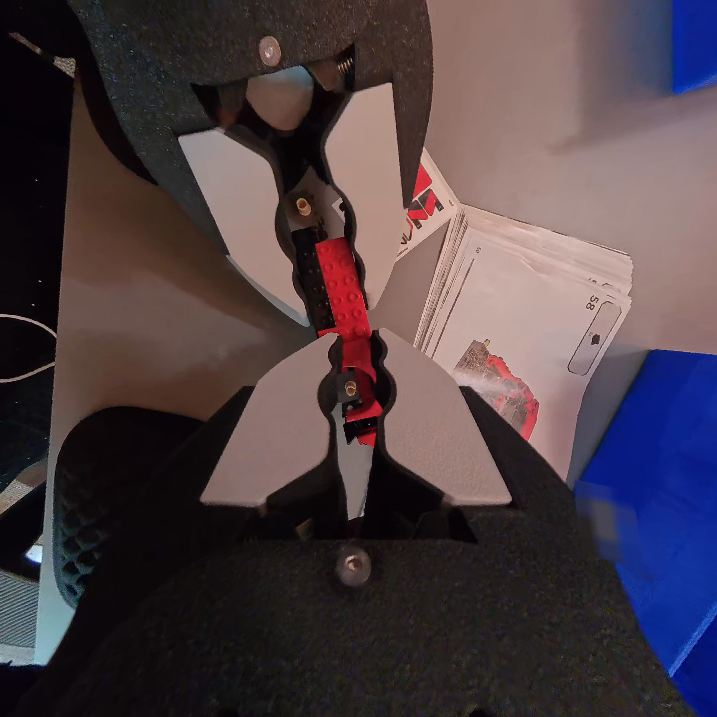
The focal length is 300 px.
[INFO] depth reading for the assembly near (341, 287) (centimetres): 14.5
[INFO] the point at (103, 165) z-depth (centimetres): 18.1
[INFO] measured depth of the point at (8, 335) (centimetres): 19.6
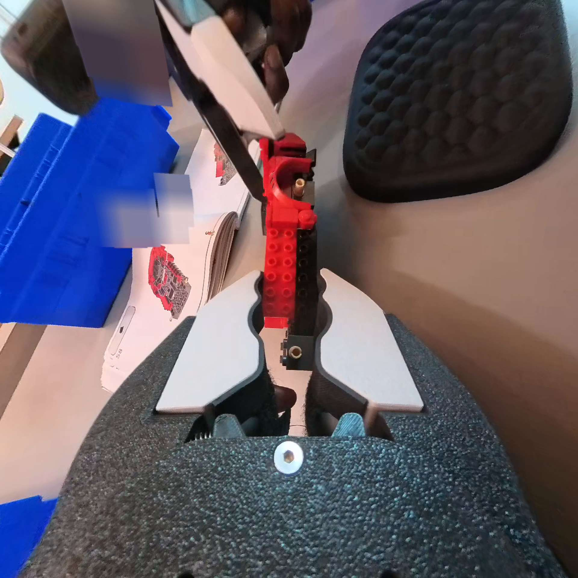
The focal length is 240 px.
[INFO] depth reading for the open instruction booklet near (162, 281) (centimetres): 25.1
[INFO] the grey table near (453, 312) z-depth (centimetres): 13.3
[INFO] measured depth of the point at (519, 60) (centimetres): 14.2
